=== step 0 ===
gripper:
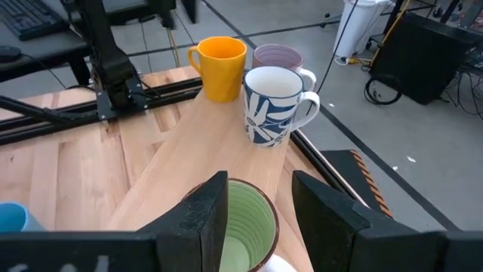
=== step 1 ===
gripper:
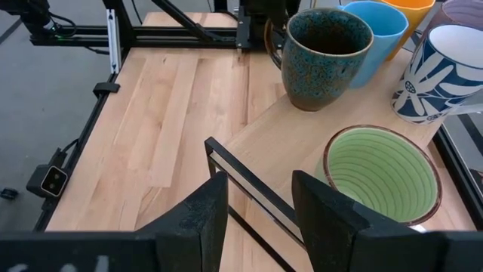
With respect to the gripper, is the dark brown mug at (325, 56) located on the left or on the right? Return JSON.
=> {"estimate": "right"}
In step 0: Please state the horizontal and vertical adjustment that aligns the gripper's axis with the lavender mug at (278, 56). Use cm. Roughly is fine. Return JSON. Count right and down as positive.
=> {"right_cm": 6, "down_cm": -4}
